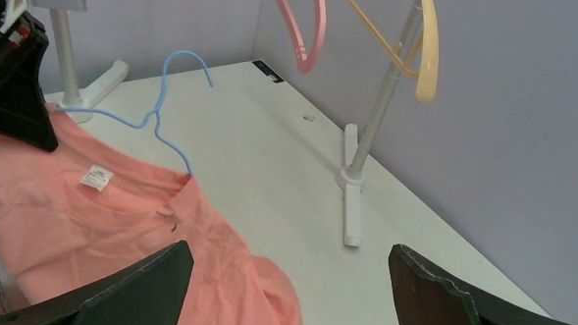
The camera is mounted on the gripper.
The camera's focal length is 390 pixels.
| the shirt at (x=110, y=234) offset from gripper (L/R) | left: 215 mm |
| the shirt at (x=110, y=234) depth (from camera) | 431 mm |
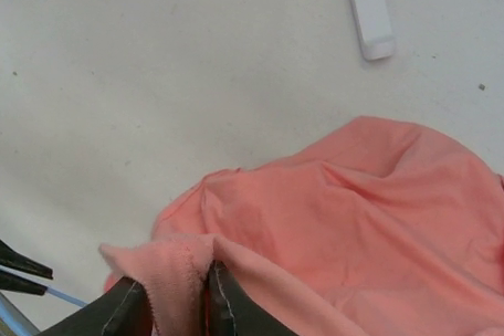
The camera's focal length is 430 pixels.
| the t-shirt at (x=365, y=228) offset from gripper (L/R) | right: 162 mm |
| the t-shirt at (x=365, y=228) depth (from camera) | 409 mm |
